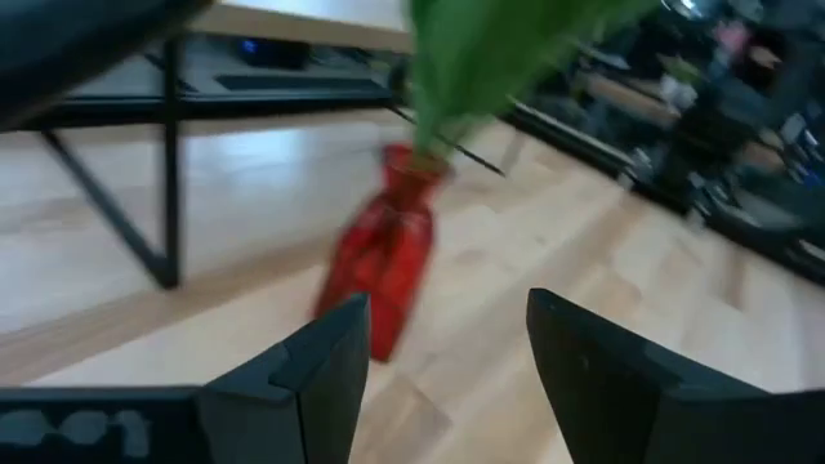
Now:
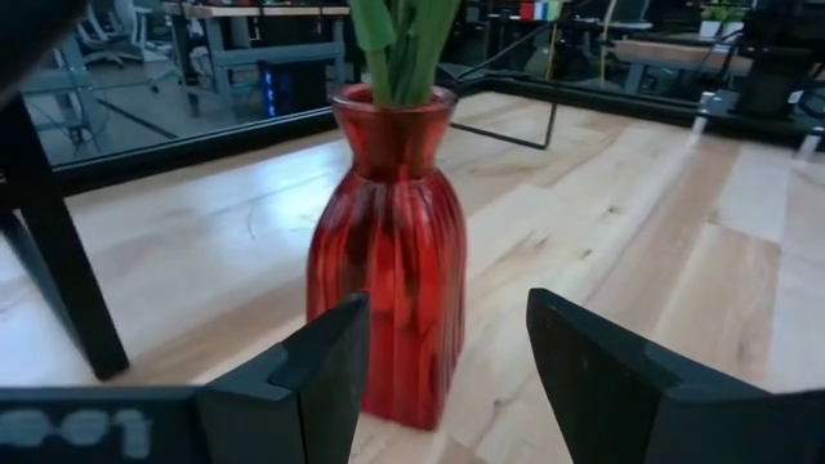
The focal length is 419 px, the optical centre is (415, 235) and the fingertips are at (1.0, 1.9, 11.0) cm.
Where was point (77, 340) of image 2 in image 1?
[139, 256]
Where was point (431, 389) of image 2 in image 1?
[392, 336]
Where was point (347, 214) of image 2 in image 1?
[368, 225]
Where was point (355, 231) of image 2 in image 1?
[369, 236]
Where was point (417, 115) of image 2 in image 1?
[435, 175]
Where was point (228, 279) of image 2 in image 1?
[257, 230]
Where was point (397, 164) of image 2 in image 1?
[409, 200]
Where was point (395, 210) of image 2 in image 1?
[398, 229]
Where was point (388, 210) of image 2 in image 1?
[394, 227]
